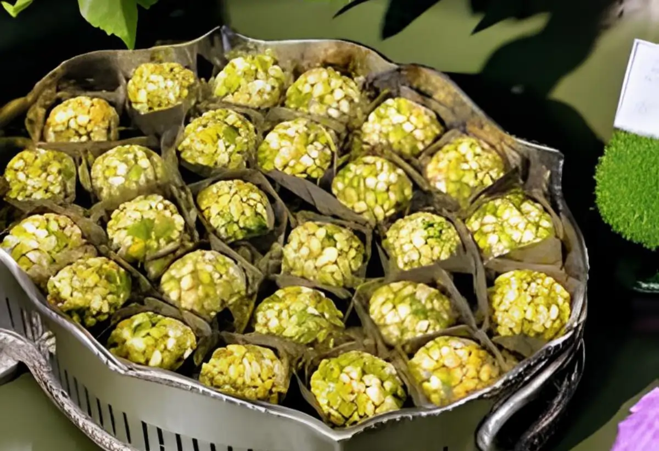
1. How broad is the yellow-green candy at (356, 388)? Use cm. Return JSON.
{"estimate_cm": 3.0}
